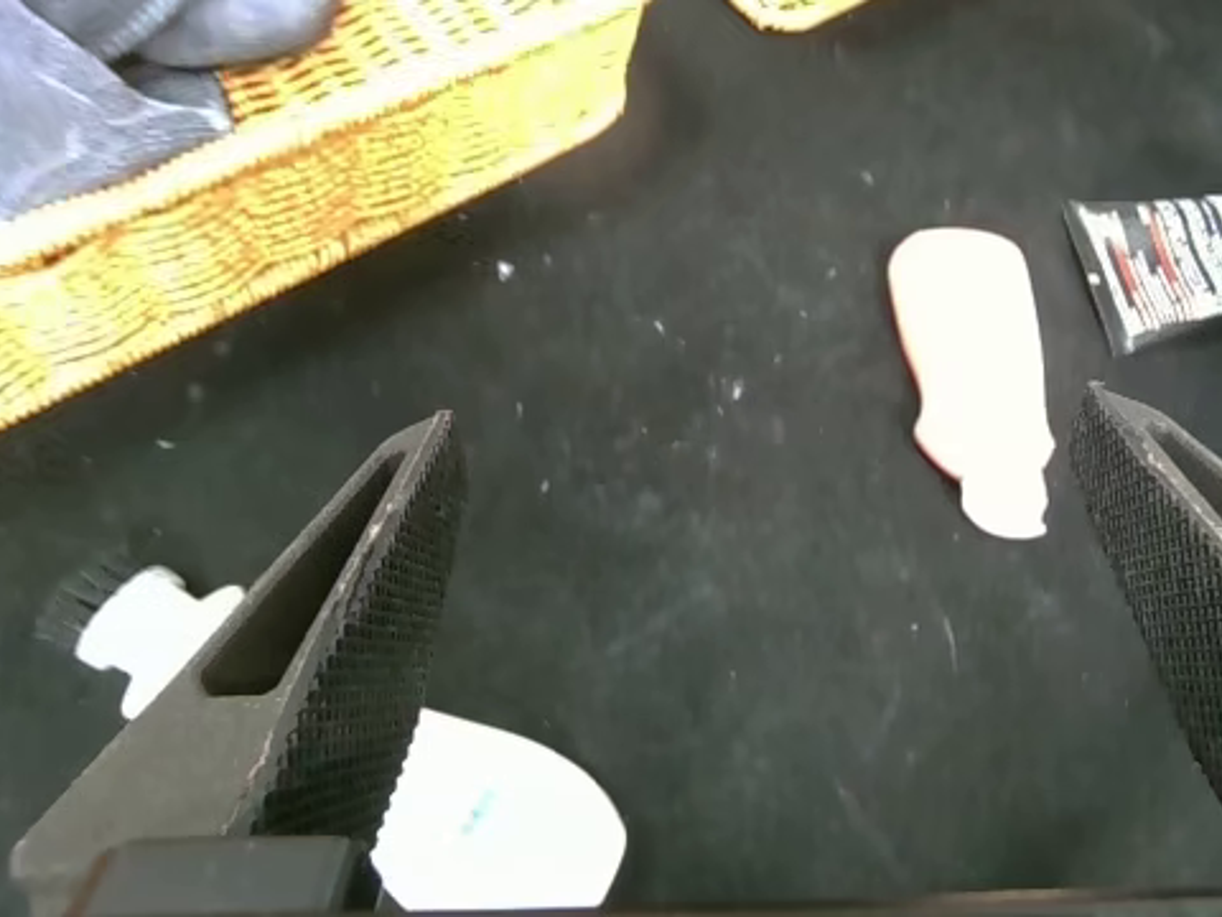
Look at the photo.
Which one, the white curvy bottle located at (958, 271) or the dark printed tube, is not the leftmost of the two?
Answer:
the dark printed tube
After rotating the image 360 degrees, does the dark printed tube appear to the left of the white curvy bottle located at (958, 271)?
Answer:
no
